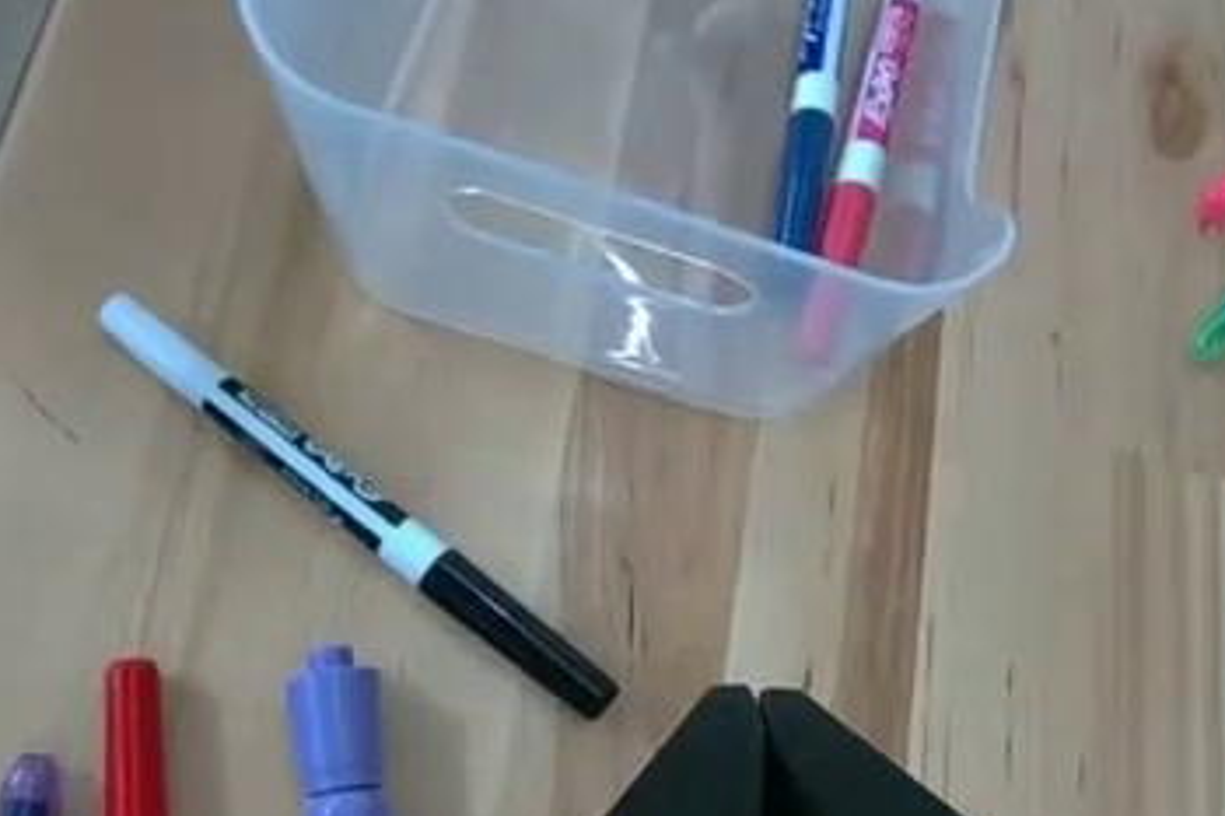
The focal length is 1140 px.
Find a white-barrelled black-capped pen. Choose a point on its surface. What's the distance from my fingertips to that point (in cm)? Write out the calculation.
Where the fingertips would meet: at (775, 754), depth: about 11.0 cm
White-barrelled black-capped pen: at (358, 513), depth: about 23.5 cm
Forward = object depth - fingertip depth = 23.5 - 11.0 = 12.5 cm
Right of the fingertips: about -7.5 cm
Down from the fingertips: about -2.8 cm
Straight-line distance = sqrt(forward^2 + right^2 + down^2) = sqrt(12.5^2 + (-7.5)^2 + (-2.8)^2) = 14.8 cm
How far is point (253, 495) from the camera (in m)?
0.241
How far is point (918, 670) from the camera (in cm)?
26.0
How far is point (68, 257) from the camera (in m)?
0.248
